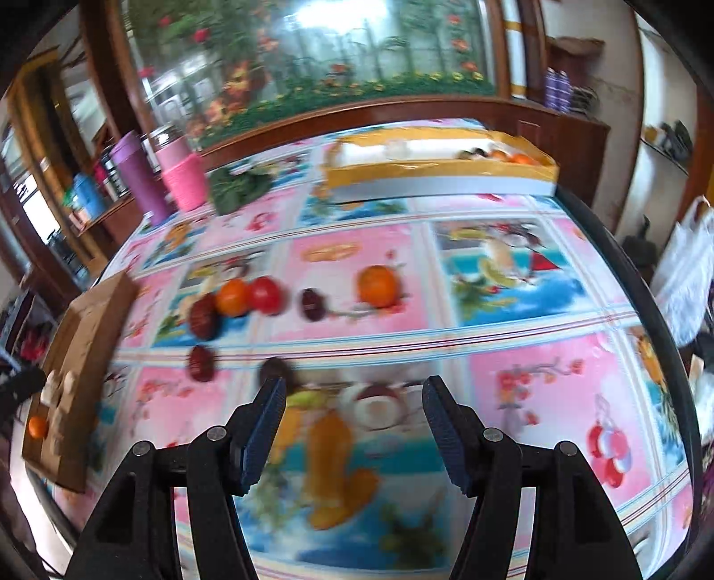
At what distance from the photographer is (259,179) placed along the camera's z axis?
1.346 ft

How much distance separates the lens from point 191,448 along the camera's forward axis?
61mm

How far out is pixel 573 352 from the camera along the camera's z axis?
0.142 meters

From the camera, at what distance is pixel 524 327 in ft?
0.542

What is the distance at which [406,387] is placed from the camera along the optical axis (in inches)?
6.26

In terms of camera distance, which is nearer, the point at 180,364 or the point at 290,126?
the point at 180,364

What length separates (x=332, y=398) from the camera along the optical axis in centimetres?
16.4

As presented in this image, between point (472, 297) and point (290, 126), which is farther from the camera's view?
point (290, 126)

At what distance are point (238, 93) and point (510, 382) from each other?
4.757ft

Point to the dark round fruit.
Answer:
[276, 370]

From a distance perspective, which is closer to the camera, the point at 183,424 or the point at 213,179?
the point at 183,424

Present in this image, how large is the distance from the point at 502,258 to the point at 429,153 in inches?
10.11

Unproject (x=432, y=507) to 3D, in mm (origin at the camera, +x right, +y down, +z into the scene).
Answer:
(41, 103, 109)

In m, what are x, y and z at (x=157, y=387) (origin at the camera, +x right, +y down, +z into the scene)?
(-0.174, 0.071, 0.192)

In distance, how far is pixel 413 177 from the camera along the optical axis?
0.271 metres

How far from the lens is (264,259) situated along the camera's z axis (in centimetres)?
27.1

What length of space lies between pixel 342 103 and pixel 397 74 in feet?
0.988

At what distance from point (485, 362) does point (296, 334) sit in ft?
0.440
